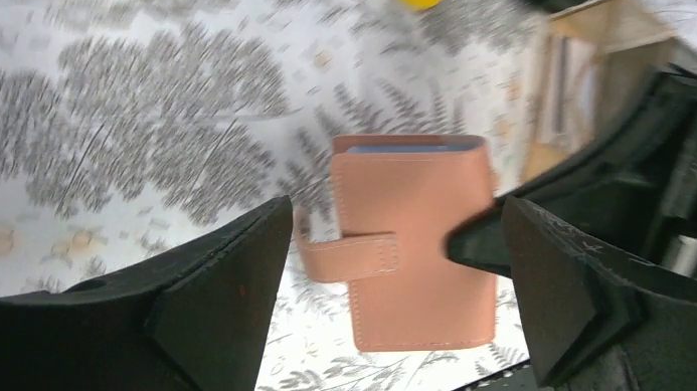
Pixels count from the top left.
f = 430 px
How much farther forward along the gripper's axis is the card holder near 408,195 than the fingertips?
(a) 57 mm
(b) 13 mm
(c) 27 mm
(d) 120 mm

(c) 27 mm

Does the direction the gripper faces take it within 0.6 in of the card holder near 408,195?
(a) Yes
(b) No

(b) No

